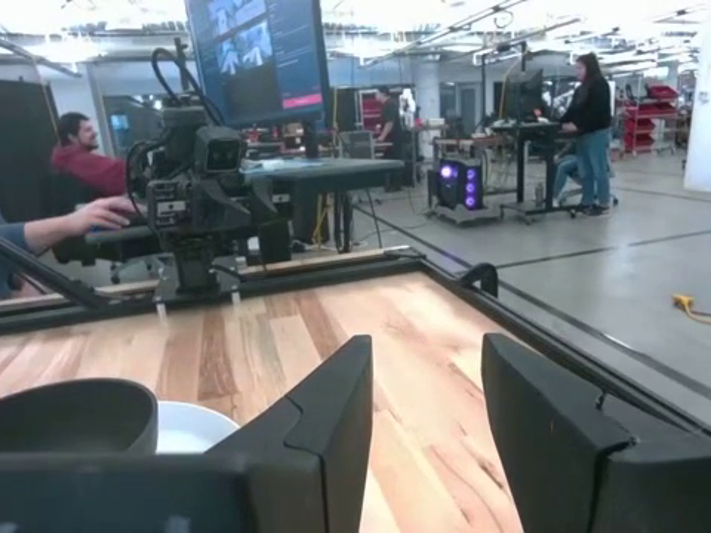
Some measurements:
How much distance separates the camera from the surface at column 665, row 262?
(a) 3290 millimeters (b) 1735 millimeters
a
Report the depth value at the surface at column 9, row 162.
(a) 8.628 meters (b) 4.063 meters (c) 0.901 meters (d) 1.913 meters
b
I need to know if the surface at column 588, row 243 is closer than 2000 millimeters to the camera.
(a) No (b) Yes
a
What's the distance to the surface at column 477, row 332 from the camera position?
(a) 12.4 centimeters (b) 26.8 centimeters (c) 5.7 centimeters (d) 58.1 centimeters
d
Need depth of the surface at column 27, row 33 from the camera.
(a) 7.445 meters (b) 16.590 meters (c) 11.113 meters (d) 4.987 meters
d
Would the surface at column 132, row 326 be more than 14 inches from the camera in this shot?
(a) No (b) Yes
b
